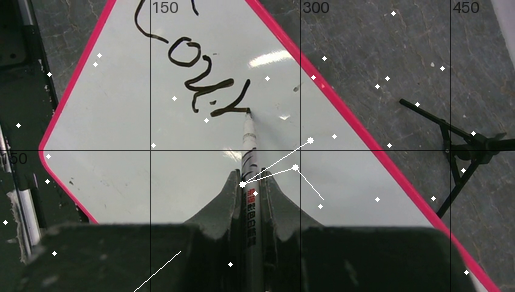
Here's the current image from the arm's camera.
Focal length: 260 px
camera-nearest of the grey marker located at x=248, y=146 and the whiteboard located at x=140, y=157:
the grey marker
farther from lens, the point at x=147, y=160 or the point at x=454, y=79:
the point at x=454, y=79
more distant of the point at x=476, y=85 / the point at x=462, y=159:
the point at x=476, y=85
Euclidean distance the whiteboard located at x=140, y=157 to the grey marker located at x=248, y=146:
13.2 centimeters
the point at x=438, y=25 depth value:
43.2 centimeters
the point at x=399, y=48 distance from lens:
41.7 centimeters
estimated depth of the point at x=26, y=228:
31.8 centimeters
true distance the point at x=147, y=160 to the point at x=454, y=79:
48.1 centimeters
